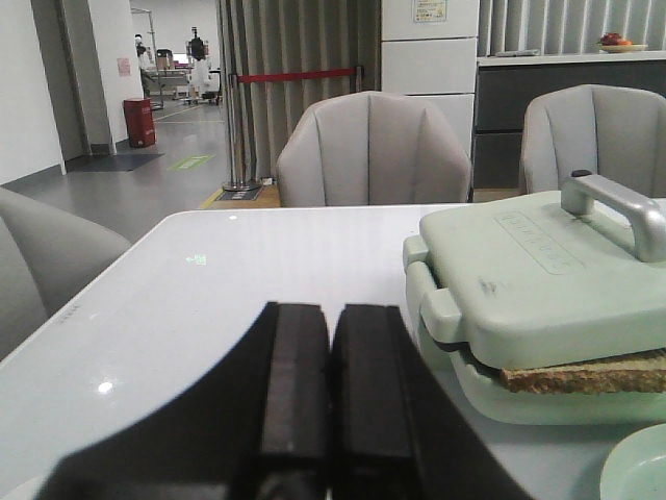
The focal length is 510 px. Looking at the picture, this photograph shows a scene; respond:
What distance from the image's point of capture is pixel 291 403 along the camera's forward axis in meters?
0.082

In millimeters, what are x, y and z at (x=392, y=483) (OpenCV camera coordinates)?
(8, 34, 68)

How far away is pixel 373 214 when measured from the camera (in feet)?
2.913

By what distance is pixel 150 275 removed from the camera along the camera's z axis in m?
0.682

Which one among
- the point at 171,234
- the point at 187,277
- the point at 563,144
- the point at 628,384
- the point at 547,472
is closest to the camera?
the point at 628,384

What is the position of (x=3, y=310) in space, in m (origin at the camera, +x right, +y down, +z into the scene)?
(-0.418, 0.106, 0.651)

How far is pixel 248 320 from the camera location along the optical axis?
1.820ft

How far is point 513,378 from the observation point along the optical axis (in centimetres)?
32.5

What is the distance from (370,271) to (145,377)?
30.5 cm

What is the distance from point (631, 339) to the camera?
326 millimetres

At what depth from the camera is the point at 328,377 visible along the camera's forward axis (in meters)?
0.093

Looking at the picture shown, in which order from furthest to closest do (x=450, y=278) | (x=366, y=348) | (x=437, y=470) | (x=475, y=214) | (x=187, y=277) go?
(x=187, y=277) > (x=475, y=214) > (x=450, y=278) > (x=366, y=348) > (x=437, y=470)

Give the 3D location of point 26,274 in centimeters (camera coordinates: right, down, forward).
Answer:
(-41.3, 6.4, 69.2)

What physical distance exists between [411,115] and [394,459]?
4.354 ft

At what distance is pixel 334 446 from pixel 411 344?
0.031 m

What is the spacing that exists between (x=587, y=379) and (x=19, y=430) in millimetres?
420

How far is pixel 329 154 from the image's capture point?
1.361 meters

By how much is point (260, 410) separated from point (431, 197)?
4.167ft

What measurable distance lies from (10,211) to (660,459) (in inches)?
29.95

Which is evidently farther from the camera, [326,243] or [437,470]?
[326,243]

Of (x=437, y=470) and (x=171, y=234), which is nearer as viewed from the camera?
(x=437, y=470)

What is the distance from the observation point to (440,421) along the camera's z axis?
0.078 metres

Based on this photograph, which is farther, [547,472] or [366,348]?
[547,472]
